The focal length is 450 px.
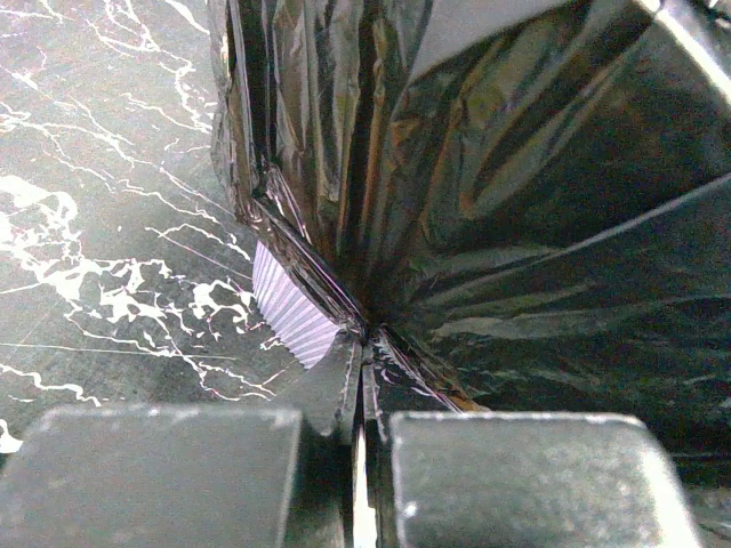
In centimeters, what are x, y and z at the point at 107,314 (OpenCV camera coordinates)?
(-17.1, 2.4, 29.1)

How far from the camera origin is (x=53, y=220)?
0.29 metres

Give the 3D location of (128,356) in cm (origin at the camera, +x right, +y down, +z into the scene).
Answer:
(-15.6, 5.1, 28.9)

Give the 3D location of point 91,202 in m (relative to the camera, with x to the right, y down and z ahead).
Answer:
(-0.190, -0.052, 0.305)

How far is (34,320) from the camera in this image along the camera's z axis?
27.6cm

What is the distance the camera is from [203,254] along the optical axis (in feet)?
1.06

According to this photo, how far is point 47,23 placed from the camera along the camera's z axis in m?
0.33

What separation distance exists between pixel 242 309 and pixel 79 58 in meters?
0.22

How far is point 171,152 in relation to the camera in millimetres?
334

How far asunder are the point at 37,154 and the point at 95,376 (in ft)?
0.52

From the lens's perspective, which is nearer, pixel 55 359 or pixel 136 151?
pixel 55 359

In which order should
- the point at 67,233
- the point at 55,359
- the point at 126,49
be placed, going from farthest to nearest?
the point at 126,49
the point at 67,233
the point at 55,359

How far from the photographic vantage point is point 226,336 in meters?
0.31

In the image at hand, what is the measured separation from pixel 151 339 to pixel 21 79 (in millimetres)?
206

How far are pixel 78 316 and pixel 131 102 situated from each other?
6.50 inches

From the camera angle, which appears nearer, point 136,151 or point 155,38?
point 136,151

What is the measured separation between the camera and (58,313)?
0.924ft

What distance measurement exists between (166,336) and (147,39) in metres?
0.24

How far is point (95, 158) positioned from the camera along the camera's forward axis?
0.31 metres

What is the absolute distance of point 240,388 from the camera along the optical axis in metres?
0.31

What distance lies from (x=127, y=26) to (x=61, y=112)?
0.09m

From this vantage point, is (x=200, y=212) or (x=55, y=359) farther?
(x=200, y=212)

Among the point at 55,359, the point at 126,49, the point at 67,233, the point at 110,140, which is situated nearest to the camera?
the point at 55,359
